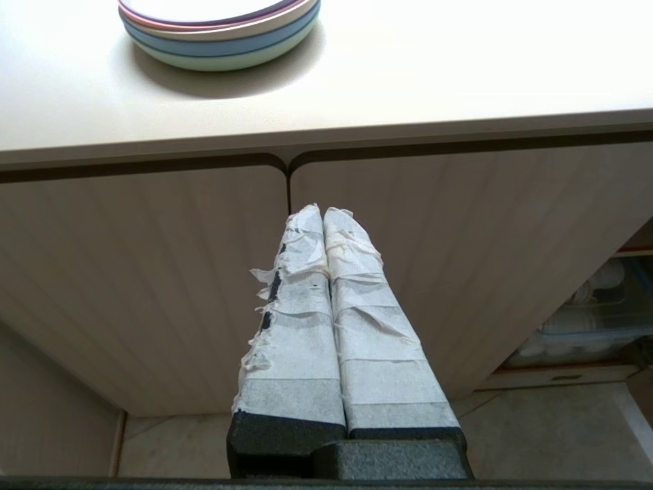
Point to any closed cupboard doors, then give the depth in centimetres.
175,273, 50.9cm

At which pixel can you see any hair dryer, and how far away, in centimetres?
This photo doesn't show any hair dryer.

